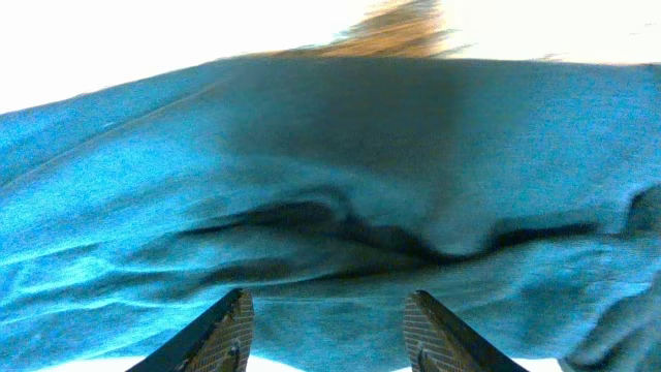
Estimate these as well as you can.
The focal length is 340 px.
> How far left/right, up/down and in/out from the fingertips is the fabric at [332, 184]?
right: 2 mm, then up: 19 mm, then forward: 43 mm
